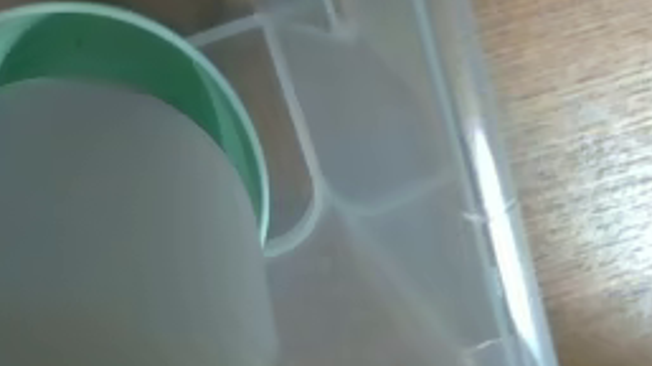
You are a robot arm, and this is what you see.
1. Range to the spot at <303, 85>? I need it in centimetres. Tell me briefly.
Somewhere near 25.9 cm.
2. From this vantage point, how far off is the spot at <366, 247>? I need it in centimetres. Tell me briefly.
Somewhere near 28.3 cm.
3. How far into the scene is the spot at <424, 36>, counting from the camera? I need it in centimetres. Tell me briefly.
Estimated at 26.3 cm.
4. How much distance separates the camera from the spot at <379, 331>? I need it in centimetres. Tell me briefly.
Depth: 29.5 cm.
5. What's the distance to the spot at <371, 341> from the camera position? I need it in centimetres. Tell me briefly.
29.5 cm.
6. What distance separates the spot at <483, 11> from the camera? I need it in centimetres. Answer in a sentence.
The camera is 26.3 cm from the spot at <483, 11>.
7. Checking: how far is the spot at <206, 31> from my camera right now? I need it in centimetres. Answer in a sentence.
It's roughly 24.7 cm from the lens.
